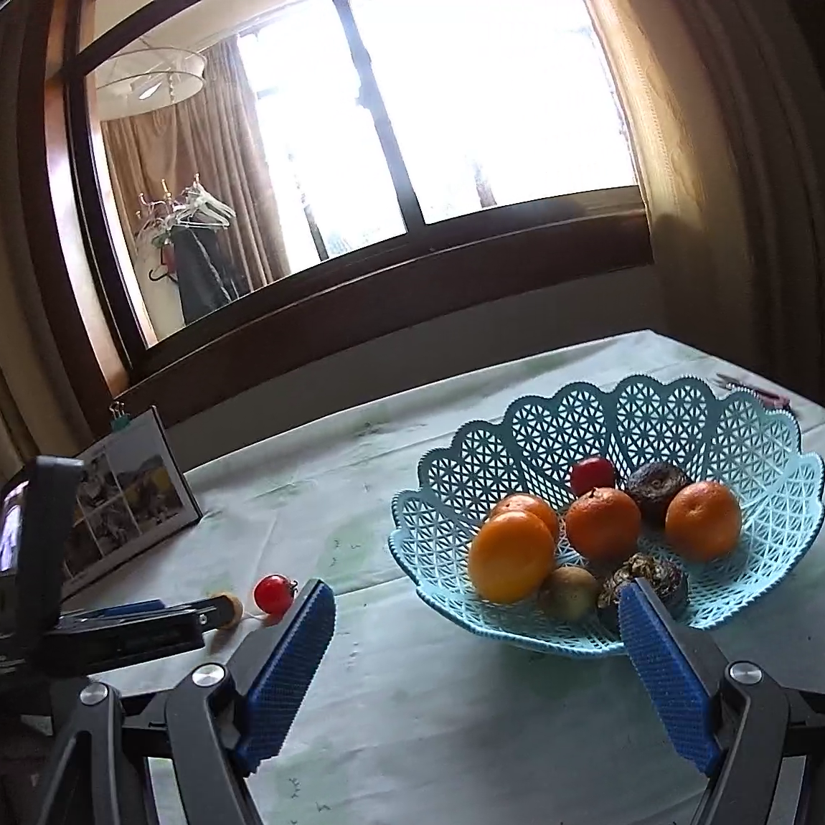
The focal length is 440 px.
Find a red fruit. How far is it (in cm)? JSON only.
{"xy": [595, 470], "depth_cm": 25.8}
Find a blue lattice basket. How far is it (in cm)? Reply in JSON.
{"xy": [730, 438], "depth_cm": 22.8}
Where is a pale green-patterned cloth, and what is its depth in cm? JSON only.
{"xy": [451, 778], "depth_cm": 14.3}
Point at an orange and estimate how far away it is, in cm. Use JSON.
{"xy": [702, 519], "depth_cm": 18.2}
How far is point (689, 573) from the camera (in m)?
0.195
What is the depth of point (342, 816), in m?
0.134
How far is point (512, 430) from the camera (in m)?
0.292
